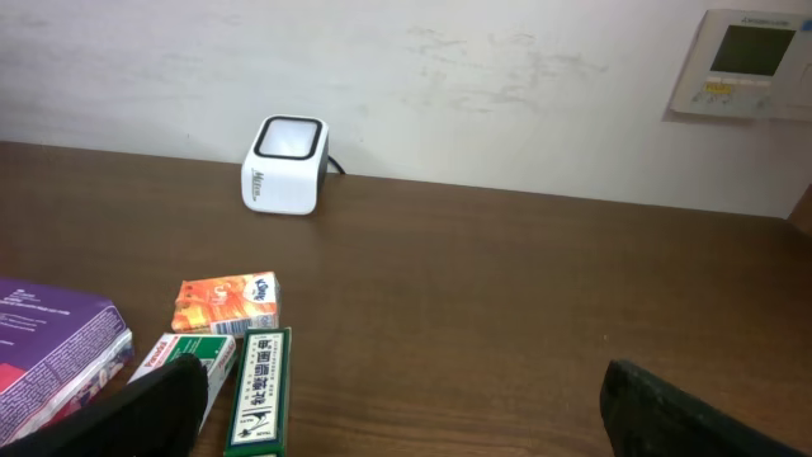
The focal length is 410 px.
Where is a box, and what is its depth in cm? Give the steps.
Location: (258, 427)
Edge pixels: (236, 391), (288, 394)
Size in the image = √((288 − 236)² + (394 − 391)²) = 52 px
Real size ≈ 3.1 cm
Distance = focal length × real size ÷ size in the image = 410 × 3.1 ÷ 52 = 24.4 cm
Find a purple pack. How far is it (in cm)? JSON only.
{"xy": [66, 337], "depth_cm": 24.3}
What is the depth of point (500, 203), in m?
0.587
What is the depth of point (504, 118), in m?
0.583
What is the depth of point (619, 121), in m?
0.573
